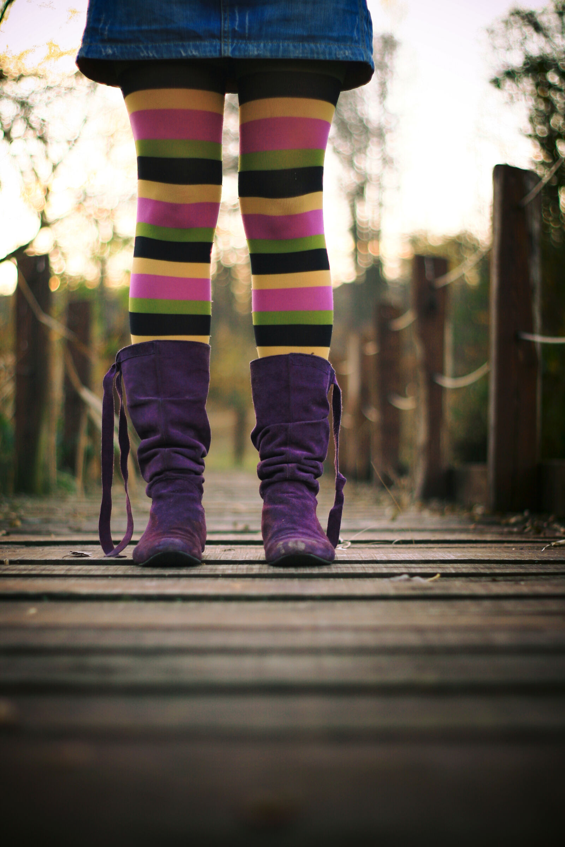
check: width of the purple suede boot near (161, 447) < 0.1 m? no
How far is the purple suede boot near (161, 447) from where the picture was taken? Roughly 1.194 m.
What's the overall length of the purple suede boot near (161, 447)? Approximately 0.310 m.
